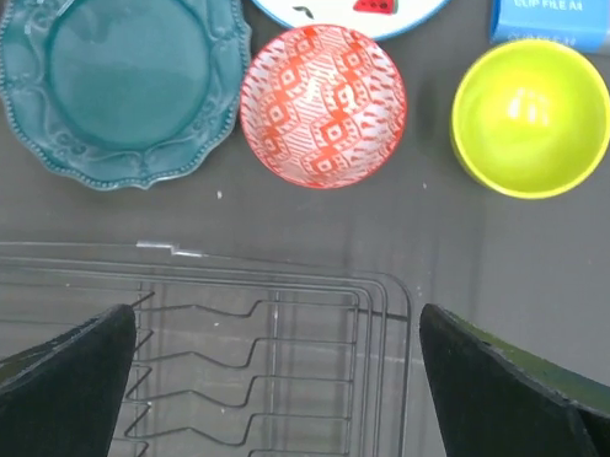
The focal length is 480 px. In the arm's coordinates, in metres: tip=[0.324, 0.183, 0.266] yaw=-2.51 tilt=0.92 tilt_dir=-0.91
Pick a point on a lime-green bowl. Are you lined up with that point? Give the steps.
Lime-green bowl: pixel (530, 124)
Going straight down, the gripper lands at: (291, 286)
Offset right in the image: about 0.184 m
Offset up in the image: about 0.127 m
Image right, in the arm's axes = (cos(yaw), sin(yaw)) = (cos(-2.51), sin(-2.51)) = (-0.807, -0.590)
Image up, in the arm's axes = (-sin(yaw), cos(yaw)) = (0.590, -0.807)
Move = offset right * image right + offset up * image up = 0.184 * (-0.807, -0.590) + 0.127 * (0.590, -0.807) = (-0.074, -0.211) m
Goal = tip + move = (0.324, 0.183) + (-0.074, -0.211) = (0.250, -0.028) m
Length of the move = sqrt((-0.074)^2 + (-0.211)^2) = 0.224 m
Lined up (within 0.02 m)? 0.224 >= 0.02, so no
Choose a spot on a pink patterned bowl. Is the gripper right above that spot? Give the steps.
Pink patterned bowl: pixel (322, 97)
Going straight down, the gripper lands at: (291, 286)
Offset right in the image: about 0.023 m
Offset up in the image: about 0.142 m
Image right, in the arm's axes = (cos(yaw), sin(yaw)) = (cos(-2.51), sin(-2.51)) = (-0.807, -0.590)
Image up, in the arm's axes = (-sin(yaw), cos(yaw)) = (0.590, -0.807)
Move = offset right * image right + offset up * image up = 0.023 * (-0.807, -0.590) + 0.142 * (0.590, -0.807) = (0.065, -0.128) m
Goal = tip + move = (0.324, 0.183) + (0.065, -0.128) = (0.389, 0.055) m
Length of the move = sqrt(0.065^2 + (-0.128)^2) = 0.144 m
Lined up (within 0.02 m)? 0.144 >= 0.02, so no
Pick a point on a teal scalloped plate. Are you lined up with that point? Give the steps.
Teal scalloped plate: pixel (123, 44)
Going straight down, the gripper lands at: (291, 286)
Offset right in the image: about -0.138 m
Offset up in the image: about 0.198 m
Image right, in the arm's axes = (cos(yaw), sin(yaw)) = (cos(-2.51), sin(-2.51)) = (-0.807, -0.590)
Image up, in the arm's axes = (-sin(yaw), cos(yaw)) = (0.590, -0.807)
Move = offset right * image right + offset up * image up = -0.138 * (-0.807, -0.590) + 0.198 * (0.590, -0.807) = (0.228, -0.078) m
Goal = tip + move = (0.324, 0.183) + (0.228, -0.078) = (0.552, 0.105) m
Length of the move = sqrt(0.228^2 + (-0.078)^2) = 0.241 m
Lined up (within 0.02 m)? 0.241 >= 0.02, so no
